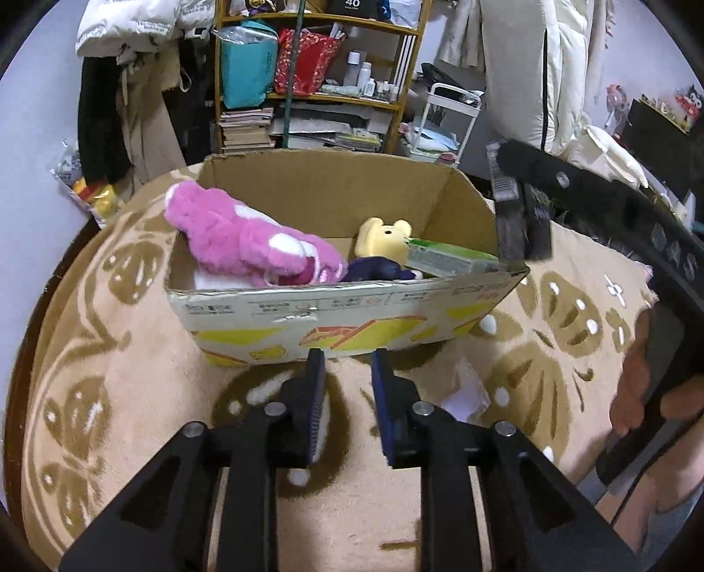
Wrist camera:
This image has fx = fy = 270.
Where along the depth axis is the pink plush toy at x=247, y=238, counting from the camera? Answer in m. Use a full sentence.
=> The camera sees the pink plush toy at x=247, y=238 at a depth of 0.132 m.
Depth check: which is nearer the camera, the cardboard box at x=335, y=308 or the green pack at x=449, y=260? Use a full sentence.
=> When the cardboard box at x=335, y=308 and the green pack at x=449, y=260 are compared by distance to the camera, the closer is the cardboard box.
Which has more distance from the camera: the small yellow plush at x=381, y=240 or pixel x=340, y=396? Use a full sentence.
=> In this photo, of pixel x=340, y=396 and the small yellow plush at x=381, y=240, the more distant one is the small yellow plush at x=381, y=240.
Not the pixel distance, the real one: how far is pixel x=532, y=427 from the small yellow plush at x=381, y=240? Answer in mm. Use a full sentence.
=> The distance of pixel x=532, y=427 from the small yellow plush at x=381, y=240 is about 257 mm.
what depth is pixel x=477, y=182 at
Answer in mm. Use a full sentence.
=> Pixel x=477, y=182 is at a depth of 1389 mm.
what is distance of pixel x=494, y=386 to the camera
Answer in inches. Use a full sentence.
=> Pixel x=494, y=386 is at a depth of 9.3 in.
